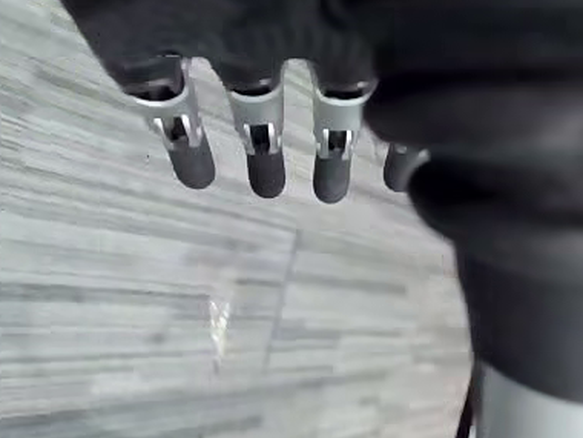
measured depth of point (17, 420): 55cm.
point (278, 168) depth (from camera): 18cm.
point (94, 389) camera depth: 60cm.
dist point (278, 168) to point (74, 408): 56cm.
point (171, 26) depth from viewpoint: 7cm.
